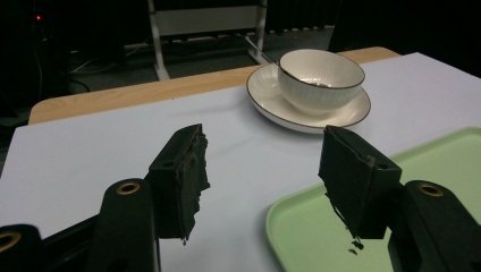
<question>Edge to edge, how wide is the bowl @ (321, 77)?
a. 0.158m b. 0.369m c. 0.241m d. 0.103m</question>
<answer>d.</answer>
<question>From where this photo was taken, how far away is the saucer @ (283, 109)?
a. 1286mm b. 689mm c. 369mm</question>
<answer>c.</answer>
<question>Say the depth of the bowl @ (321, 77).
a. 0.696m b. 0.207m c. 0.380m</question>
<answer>c.</answer>
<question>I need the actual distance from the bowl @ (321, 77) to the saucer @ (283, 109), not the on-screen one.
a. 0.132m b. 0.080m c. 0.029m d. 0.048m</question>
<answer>b.</answer>
